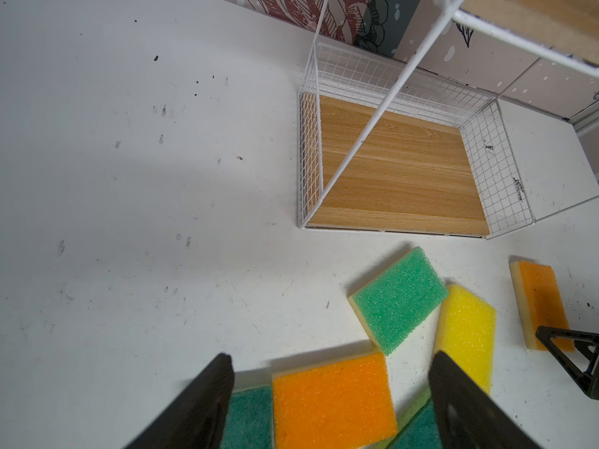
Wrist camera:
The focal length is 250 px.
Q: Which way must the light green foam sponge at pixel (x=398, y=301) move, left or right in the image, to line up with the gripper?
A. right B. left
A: B
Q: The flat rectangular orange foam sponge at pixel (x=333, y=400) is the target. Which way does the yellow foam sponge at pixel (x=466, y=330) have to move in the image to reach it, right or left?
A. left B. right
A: A
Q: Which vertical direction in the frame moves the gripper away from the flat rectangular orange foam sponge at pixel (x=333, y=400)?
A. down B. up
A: B
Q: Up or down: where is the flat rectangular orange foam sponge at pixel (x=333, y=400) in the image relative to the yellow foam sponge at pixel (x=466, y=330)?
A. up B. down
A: B
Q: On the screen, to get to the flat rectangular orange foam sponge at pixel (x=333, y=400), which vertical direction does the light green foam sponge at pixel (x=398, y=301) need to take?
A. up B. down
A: B
